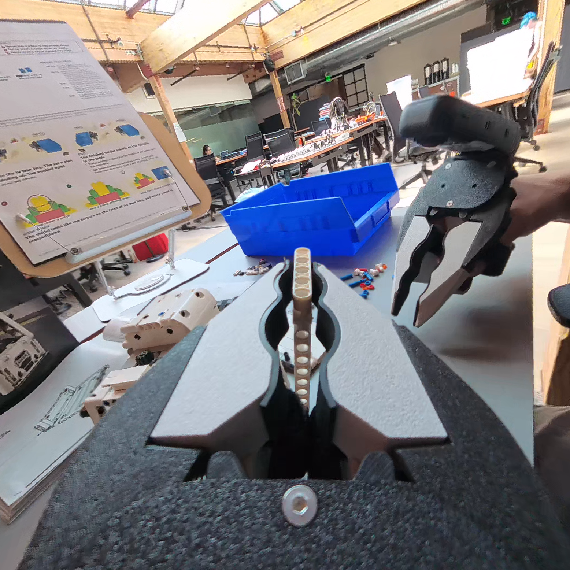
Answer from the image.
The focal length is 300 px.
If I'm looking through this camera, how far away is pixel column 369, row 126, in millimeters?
approximately 4329 mm
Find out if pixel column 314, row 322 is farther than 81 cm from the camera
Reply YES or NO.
NO
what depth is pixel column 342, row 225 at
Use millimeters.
approximately 464 mm
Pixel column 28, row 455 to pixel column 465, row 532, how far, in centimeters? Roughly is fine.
approximately 40 cm
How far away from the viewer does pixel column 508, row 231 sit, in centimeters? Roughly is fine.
approximately 27 cm
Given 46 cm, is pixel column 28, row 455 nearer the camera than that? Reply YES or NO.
YES
